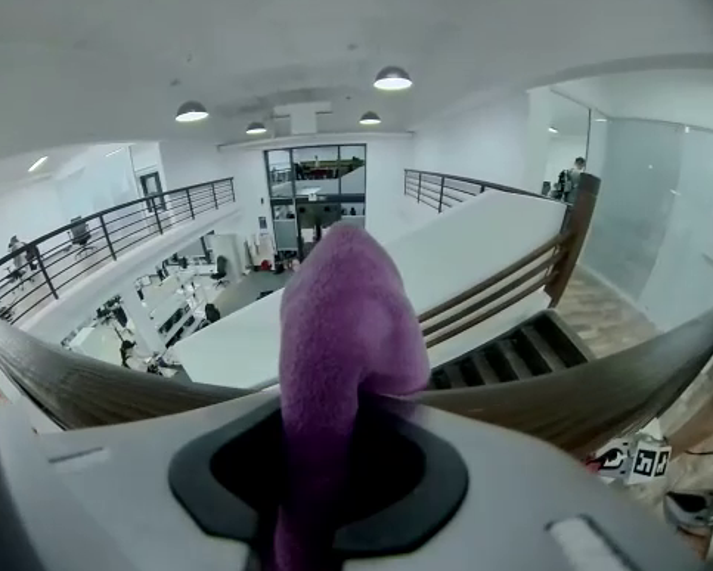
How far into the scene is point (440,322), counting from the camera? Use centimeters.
194.9 centimeters.
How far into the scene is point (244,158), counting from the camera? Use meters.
6.076 meters.
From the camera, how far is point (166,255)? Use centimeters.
It's roughly 351.9 centimeters from the lens.
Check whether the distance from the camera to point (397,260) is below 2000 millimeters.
Yes
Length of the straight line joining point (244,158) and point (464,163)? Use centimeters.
644.9 centimeters
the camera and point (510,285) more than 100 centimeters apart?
Yes
